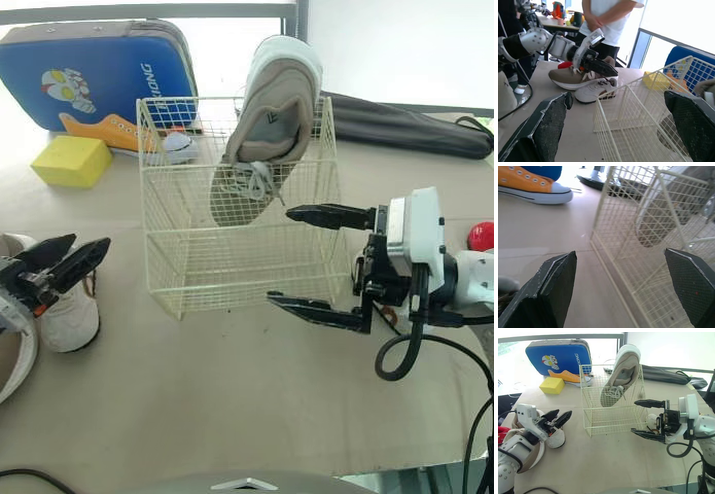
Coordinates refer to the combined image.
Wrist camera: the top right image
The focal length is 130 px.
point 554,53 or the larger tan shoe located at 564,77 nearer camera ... Point 554,53.
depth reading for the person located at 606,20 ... 856 millimetres.
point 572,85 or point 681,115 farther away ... Point 572,85.
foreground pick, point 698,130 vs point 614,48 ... Point 698,130.
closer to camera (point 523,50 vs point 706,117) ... Point 706,117.
